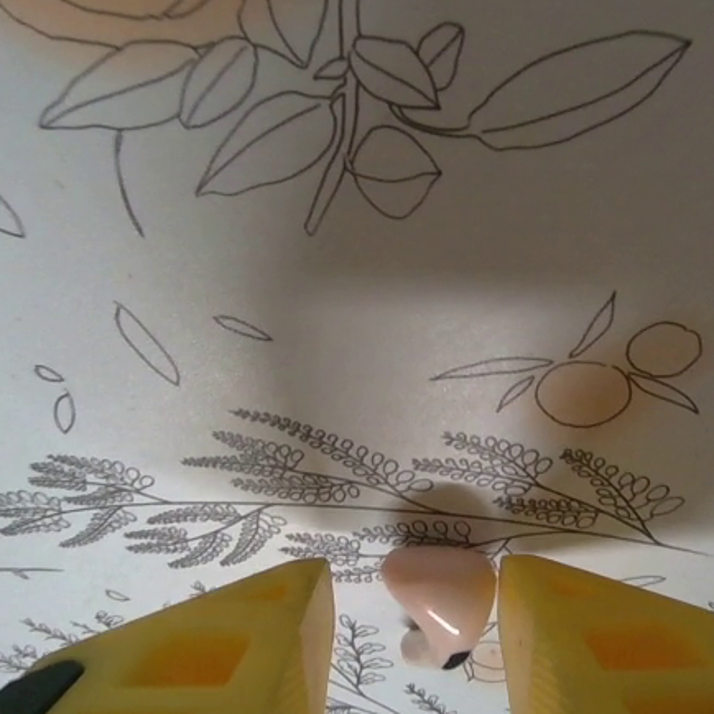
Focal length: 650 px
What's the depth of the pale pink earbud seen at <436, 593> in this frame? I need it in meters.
The pale pink earbud seen at <436, 593> sits about 0.090 meters away.
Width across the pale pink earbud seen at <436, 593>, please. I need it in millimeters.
About 13 millimeters across.
